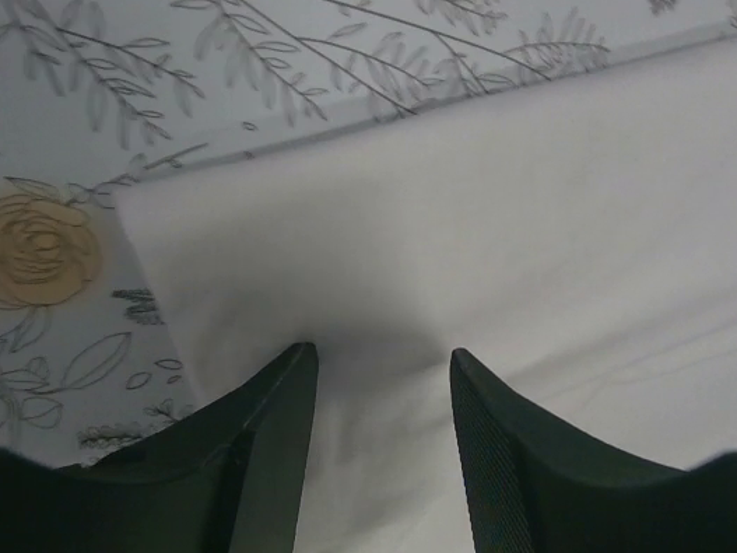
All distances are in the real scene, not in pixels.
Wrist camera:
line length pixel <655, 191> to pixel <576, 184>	3.1 cm
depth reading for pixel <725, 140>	17.4 cm
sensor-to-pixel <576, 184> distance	16.2 cm
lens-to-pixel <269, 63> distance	12.5 cm
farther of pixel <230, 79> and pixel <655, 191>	pixel <655, 191>
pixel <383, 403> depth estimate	16.9 cm
